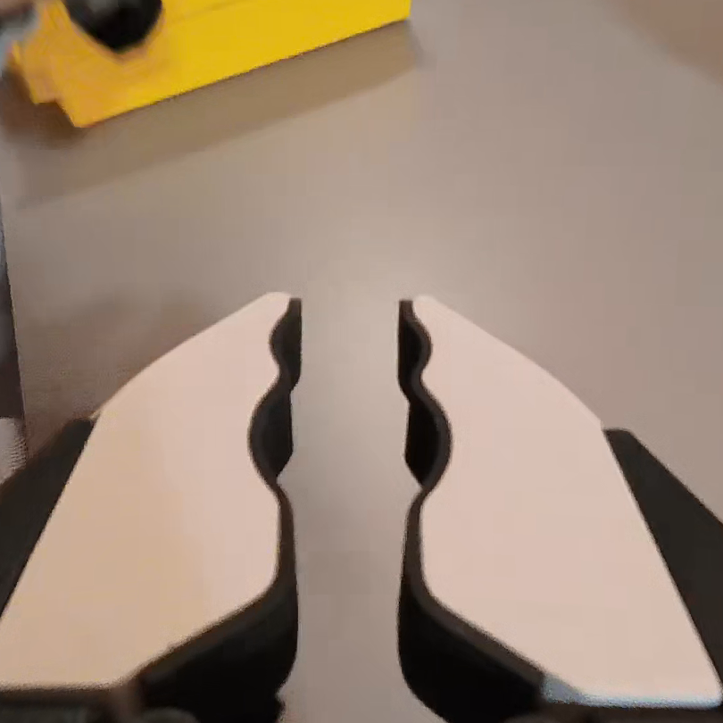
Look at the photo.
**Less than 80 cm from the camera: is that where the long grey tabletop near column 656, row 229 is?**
yes

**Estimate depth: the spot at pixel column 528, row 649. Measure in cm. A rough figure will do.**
about 7 cm

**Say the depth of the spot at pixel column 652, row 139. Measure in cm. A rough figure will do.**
about 42 cm

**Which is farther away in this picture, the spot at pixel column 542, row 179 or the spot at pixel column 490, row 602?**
the spot at pixel column 542, row 179

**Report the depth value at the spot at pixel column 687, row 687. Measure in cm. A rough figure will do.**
about 7 cm

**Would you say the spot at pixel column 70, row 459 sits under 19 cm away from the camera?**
yes

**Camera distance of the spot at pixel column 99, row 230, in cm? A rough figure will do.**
about 39 cm

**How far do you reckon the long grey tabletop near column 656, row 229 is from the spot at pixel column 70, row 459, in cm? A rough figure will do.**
about 34 cm

